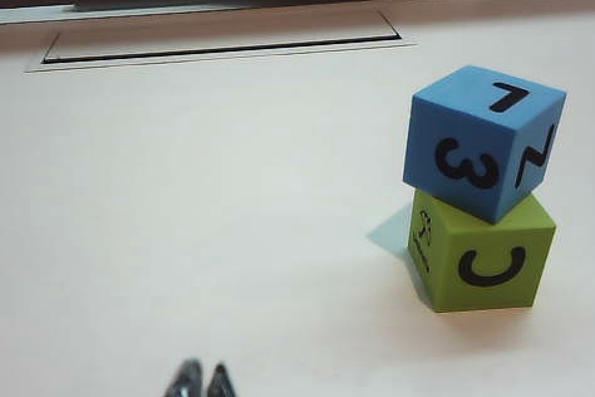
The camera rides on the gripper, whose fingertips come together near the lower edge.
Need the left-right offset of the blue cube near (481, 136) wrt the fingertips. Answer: right by 10.3 cm
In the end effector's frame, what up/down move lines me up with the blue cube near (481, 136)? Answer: down by 3.3 cm
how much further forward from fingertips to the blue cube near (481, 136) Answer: 15.9 cm
